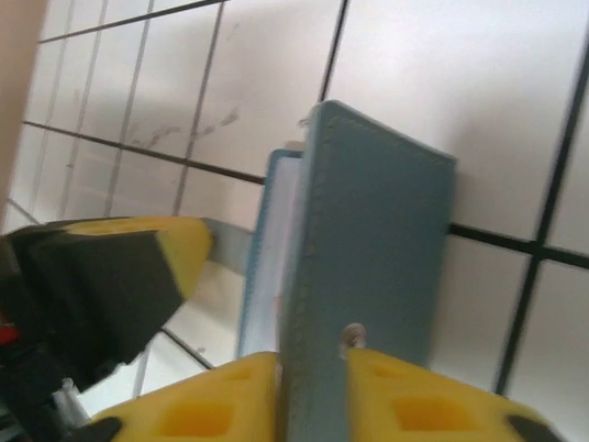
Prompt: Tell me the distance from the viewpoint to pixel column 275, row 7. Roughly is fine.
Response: about 0.22 metres

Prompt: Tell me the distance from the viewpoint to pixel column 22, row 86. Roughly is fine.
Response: about 0.56 metres

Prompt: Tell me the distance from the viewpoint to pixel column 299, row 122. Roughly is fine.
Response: about 0.20 metres

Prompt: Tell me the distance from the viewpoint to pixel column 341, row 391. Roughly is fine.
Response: about 0.10 metres

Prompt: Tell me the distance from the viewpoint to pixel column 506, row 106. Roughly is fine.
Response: about 0.13 metres

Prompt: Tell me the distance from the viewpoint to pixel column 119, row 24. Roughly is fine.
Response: about 0.36 metres

